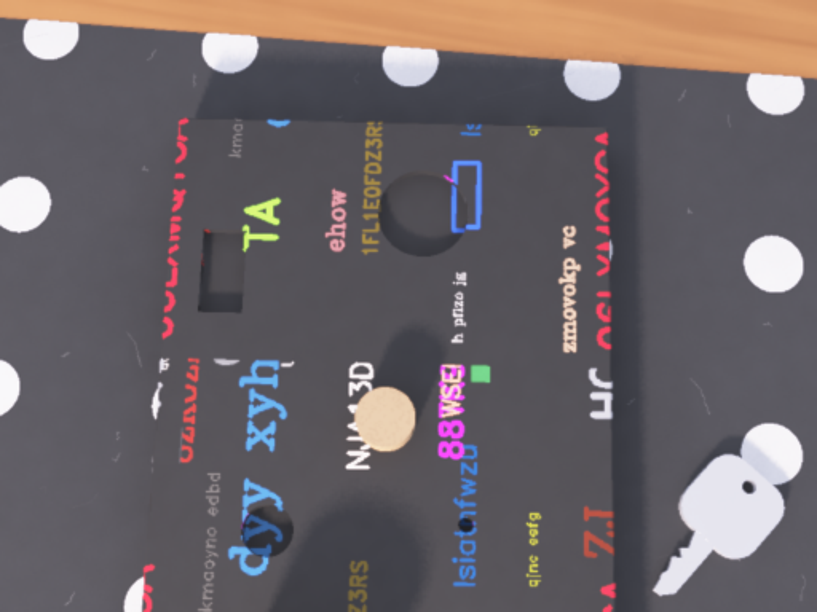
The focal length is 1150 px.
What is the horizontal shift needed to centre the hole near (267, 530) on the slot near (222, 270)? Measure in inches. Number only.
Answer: 3
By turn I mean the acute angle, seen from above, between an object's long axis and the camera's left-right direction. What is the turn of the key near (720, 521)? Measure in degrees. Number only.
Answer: 47
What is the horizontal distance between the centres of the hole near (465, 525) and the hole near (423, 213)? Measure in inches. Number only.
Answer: 3
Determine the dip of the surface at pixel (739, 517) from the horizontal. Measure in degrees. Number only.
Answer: 0
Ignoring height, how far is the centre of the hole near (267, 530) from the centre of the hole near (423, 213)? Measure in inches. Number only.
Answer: 4
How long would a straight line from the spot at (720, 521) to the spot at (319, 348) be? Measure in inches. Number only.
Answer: 5
